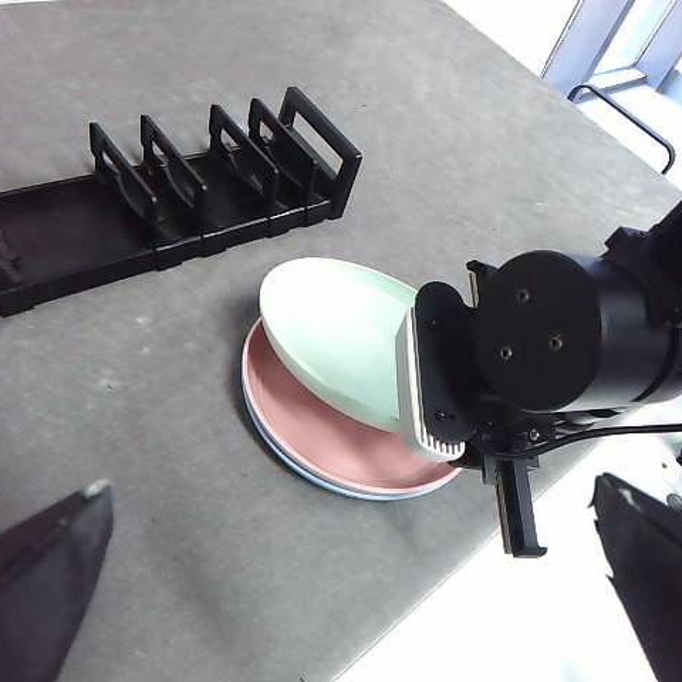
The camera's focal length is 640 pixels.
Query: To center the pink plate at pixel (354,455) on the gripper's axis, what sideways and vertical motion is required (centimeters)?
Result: 0.1 centimeters to the left, then 18.5 centimeters down
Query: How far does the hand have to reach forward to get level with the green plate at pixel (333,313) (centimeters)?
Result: 38.2 centimeters
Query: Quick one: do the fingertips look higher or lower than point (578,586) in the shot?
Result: higher
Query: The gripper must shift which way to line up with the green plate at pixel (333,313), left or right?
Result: left
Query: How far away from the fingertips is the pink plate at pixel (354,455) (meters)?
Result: 0.378 meters
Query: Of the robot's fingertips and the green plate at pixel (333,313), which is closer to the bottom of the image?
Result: the robot's fingertips
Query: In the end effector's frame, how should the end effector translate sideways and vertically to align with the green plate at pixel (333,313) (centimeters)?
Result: 1.8 centimeters to the left, then 8.7 centimeters down
